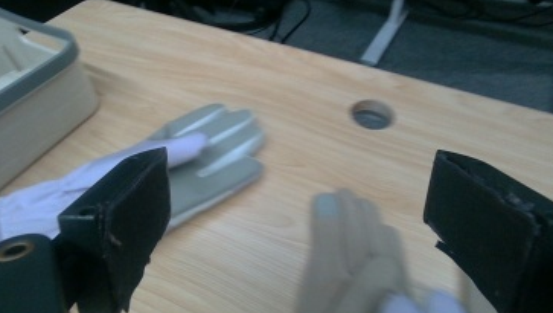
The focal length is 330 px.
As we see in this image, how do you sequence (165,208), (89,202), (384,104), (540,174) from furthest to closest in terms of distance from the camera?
(384,104), (540,174), (165,208), (89,202)

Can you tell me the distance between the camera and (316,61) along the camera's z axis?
44.7cm

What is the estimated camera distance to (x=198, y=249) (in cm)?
28.1

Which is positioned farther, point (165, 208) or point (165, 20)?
point (165, 20)

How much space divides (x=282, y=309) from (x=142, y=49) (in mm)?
405

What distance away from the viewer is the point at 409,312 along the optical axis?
0.685 feet

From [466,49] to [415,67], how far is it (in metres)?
0.286

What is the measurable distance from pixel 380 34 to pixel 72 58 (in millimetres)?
1441

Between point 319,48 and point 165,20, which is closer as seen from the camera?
point 165,20

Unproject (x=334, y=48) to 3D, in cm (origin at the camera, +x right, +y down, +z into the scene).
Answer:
(26.0, -49.0, 150.3)

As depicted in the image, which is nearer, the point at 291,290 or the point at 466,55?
the point at 291,290

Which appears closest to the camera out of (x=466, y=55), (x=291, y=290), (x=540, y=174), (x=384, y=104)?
(x=291, y=290)

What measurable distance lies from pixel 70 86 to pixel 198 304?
264mm

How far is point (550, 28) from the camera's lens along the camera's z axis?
156.4cm

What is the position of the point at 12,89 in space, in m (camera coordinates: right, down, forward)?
(-0.239, -0.061, 0.288)

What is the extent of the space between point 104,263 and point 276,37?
1.608 meters

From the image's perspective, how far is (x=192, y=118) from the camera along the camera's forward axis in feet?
1.164

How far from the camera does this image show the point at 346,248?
264 mm

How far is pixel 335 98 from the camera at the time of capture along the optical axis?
400 millimetres

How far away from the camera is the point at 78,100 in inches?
14.10

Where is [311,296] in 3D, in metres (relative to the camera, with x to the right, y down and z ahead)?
(0.026, 0.105, 0.250)

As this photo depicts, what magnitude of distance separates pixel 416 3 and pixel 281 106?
66.32 inches

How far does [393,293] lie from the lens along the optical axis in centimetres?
23.2
